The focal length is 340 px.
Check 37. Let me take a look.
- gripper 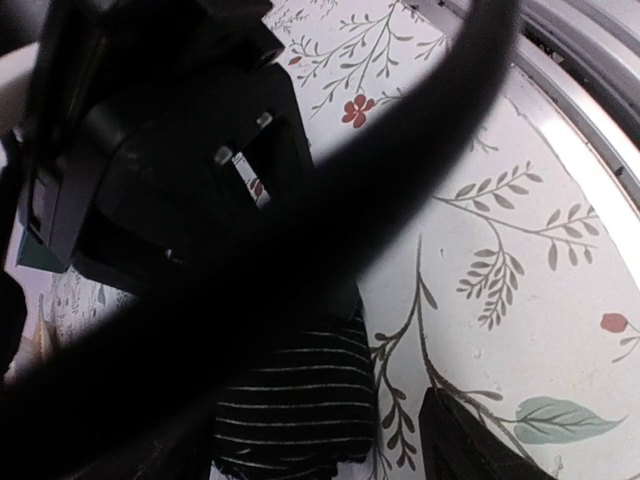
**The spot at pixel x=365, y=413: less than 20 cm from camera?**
Yes

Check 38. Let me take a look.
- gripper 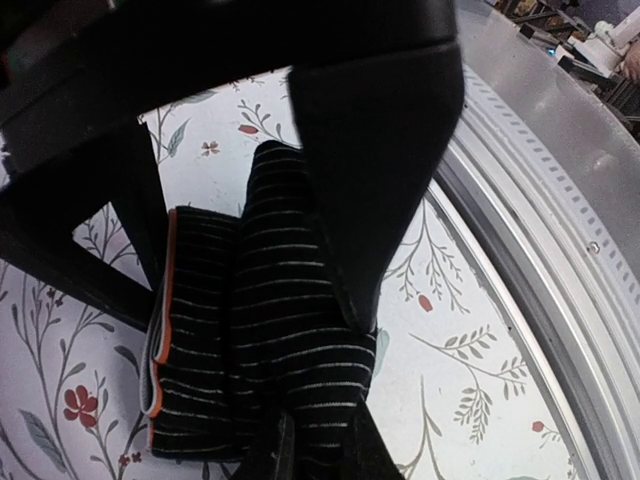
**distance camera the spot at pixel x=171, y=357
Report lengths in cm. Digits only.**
8.2

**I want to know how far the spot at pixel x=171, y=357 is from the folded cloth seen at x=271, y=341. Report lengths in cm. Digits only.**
2.8

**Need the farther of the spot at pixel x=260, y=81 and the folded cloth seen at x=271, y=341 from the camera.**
spot at pixel x=260, y=81

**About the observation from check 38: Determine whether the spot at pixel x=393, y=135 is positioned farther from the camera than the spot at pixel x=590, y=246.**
No

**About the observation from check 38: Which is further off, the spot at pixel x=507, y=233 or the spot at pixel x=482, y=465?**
spot at pixel x=507, y=233

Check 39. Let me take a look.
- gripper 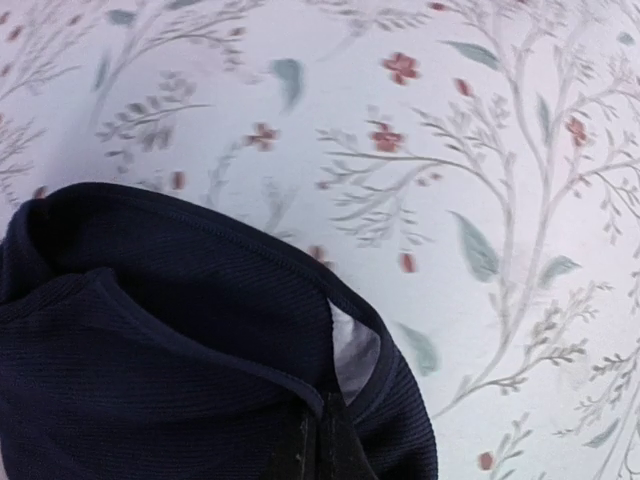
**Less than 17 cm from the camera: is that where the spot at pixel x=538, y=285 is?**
Yes

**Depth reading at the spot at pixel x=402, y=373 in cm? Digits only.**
11.0

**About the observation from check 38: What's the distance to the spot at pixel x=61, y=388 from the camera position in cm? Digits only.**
9.2

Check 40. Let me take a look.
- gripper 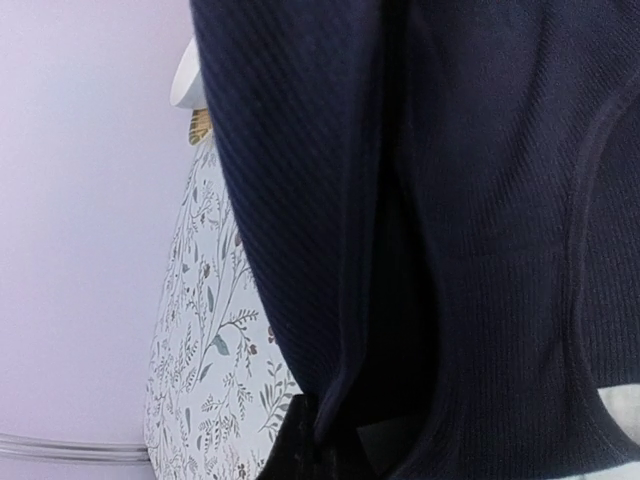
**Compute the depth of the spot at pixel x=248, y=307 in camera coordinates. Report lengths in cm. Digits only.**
26.1

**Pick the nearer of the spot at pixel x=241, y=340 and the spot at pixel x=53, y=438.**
spot at pixel x=241, y=340

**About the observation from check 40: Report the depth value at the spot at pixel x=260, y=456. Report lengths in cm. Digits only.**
21.3

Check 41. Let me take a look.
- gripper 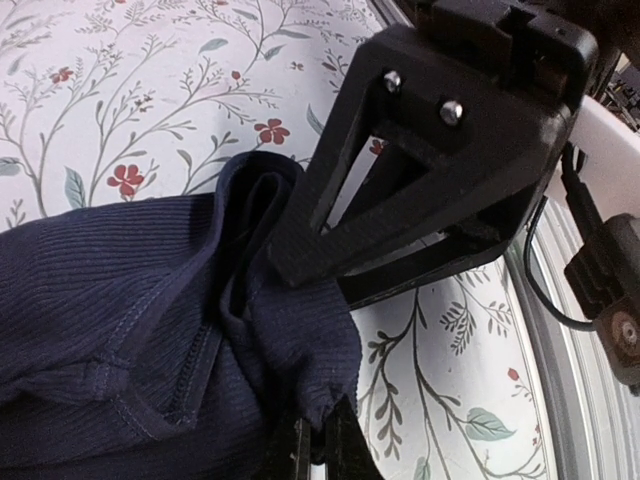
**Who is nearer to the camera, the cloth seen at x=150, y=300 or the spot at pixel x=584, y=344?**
cloth seen at x=150, y=300

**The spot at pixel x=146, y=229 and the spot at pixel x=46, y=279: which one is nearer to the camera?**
spot at pixel x=46, y=279

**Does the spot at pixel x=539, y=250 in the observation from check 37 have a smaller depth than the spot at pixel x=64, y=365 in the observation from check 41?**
No

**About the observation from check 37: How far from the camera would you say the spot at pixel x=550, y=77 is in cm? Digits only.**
11.0

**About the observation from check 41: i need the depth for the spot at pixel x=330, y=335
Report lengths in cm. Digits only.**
9.1

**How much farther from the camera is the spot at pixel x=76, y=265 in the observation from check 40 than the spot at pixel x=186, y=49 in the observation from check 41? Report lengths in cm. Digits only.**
23.4

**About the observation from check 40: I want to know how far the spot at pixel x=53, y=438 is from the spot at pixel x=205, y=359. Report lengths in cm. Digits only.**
44.3

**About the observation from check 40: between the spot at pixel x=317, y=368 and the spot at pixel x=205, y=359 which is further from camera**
spot at pixel x=205, y=359

